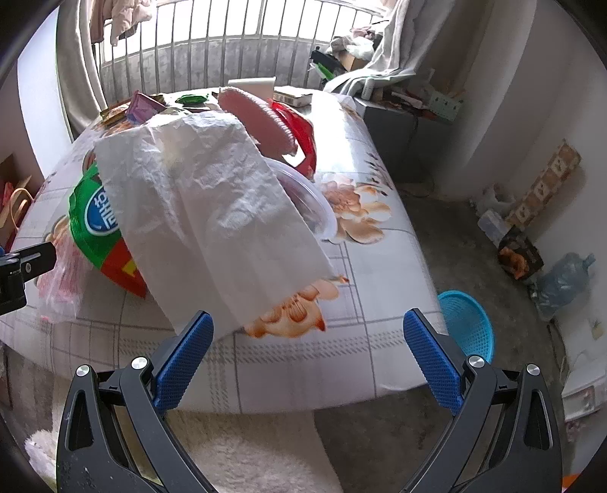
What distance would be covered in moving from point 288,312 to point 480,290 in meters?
1.006

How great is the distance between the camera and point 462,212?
111.2 cm

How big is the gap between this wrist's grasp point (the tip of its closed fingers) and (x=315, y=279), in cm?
2.1

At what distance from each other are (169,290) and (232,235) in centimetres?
5.7

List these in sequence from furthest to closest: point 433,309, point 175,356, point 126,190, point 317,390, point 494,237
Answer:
point 494,237 → point 433,309 → point 317,390 → point 126,190 → point 175,356

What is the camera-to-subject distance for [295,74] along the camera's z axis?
5.238ft

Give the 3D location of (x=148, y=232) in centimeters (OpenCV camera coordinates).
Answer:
(-10.1, -1.1, 12.1)

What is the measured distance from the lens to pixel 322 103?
438 millimetres

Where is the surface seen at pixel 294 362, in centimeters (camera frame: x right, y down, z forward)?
(-1.1, 7.7, 14.5)

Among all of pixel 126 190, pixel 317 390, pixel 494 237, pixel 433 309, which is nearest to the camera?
pixel 126 190

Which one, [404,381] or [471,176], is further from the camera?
[471,176]

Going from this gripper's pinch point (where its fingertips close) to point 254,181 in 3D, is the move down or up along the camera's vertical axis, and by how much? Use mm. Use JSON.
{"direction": "up", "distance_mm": 78}

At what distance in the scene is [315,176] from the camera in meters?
0.267

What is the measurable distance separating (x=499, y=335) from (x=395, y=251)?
920mm

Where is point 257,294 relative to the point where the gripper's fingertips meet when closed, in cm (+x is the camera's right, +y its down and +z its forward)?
(-3.4, -0.9, 1.2)

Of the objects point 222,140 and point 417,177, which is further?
point 417,177

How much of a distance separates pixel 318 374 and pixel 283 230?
99mm

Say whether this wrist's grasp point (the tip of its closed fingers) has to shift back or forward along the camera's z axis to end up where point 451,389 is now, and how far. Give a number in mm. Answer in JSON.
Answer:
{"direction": "back", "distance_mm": 71}

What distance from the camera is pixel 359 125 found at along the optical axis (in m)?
0.410

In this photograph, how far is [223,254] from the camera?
0.134m

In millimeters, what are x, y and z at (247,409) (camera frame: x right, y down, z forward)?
(-41, 106, 123)

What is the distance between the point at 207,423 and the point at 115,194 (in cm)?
16.0

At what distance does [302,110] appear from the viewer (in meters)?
0.394

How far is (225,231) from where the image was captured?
132 mm

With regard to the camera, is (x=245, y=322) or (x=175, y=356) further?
(x=245, y=322)

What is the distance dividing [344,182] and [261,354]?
208mm

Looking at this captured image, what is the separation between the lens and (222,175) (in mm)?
138
